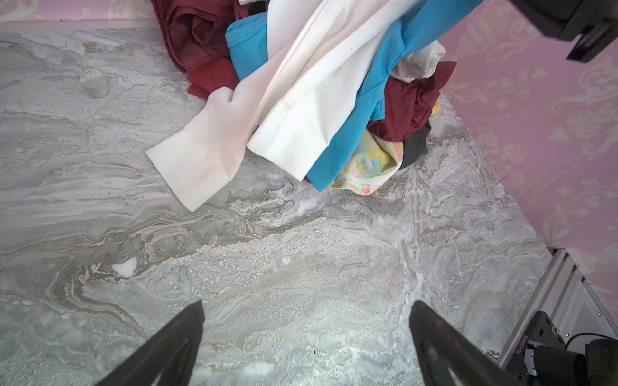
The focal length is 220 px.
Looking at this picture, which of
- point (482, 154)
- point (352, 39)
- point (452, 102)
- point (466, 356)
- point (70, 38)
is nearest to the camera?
point (466, 356)

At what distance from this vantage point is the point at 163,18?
0.29 m

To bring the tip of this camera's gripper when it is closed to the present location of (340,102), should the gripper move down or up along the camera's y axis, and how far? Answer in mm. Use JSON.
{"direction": "up", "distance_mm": 138}

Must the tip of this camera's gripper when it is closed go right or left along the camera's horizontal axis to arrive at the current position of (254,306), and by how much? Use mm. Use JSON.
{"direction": "left", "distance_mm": 63}

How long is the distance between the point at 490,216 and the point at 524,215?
0.426 feet

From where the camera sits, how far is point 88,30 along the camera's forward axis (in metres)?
0.30

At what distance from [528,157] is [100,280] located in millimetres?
835

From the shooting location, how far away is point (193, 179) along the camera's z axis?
0.929ft

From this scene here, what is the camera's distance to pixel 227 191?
0.972 ft

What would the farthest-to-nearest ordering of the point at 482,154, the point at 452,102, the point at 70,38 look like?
the point at 452,102, the point at 482,154, the point at 70,38

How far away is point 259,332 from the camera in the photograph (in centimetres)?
25.6

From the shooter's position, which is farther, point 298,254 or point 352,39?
point 298,254

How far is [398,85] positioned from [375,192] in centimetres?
19.1

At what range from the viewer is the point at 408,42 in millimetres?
201

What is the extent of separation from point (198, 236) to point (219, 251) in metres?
0.03

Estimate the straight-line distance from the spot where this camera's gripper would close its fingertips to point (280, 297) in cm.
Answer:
20.1

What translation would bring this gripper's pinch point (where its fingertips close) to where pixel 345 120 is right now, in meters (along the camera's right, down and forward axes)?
(0.043, -0.123, 0.148)

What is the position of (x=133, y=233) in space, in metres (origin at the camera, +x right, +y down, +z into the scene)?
(-0.197, 0.047, 0.245)

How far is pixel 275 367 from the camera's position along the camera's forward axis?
0.822ft

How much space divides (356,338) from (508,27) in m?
0.68

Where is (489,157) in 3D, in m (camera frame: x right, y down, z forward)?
(0.503, -0.083, 0.597)

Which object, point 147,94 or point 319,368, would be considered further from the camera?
point 147,94

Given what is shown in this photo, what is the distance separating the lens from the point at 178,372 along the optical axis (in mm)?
79

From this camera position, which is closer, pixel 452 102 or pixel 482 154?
pixel 482 154

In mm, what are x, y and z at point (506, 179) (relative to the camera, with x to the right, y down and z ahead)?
(537, -24, 581)

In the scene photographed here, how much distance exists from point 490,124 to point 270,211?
62.6 centimetres

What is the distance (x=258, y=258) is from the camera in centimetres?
28.3
